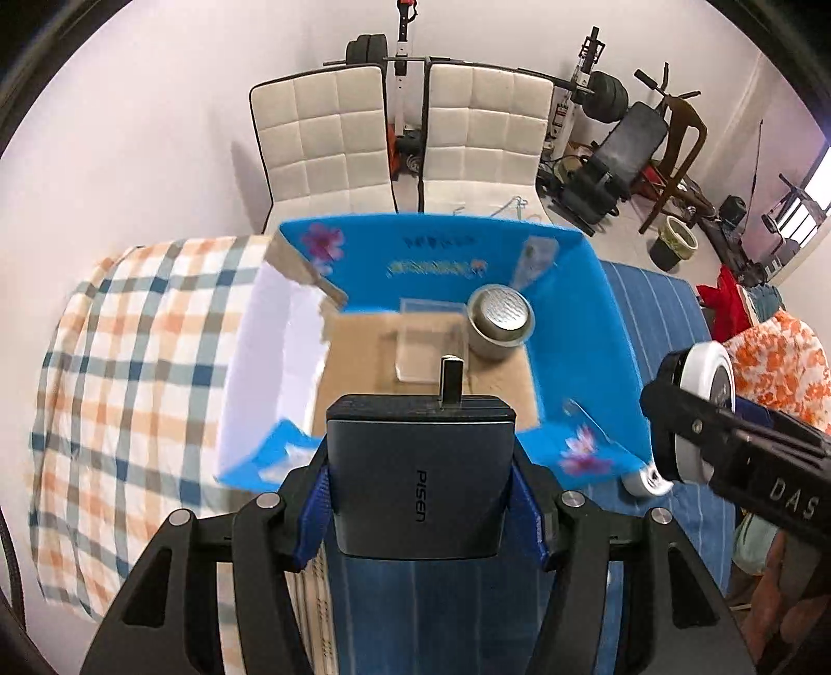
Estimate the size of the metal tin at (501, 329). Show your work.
True size ≈ 7.5 cm
Opposite edges: (501, 285), (501, 359)
Size in pixels = 359 − 285 = 74 px
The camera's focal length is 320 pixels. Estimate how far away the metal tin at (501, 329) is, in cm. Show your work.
Depth = focal length × true size / size in pixels = 320 × 7.5 / 74 = 32.4 cm
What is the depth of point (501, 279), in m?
0.337
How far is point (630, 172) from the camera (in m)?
1.204
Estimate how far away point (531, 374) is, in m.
0.334
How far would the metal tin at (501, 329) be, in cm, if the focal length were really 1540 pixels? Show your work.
Depth = focal length × true size / size in pixels = 1540 × 7.5 / 74 = 156.1 cm
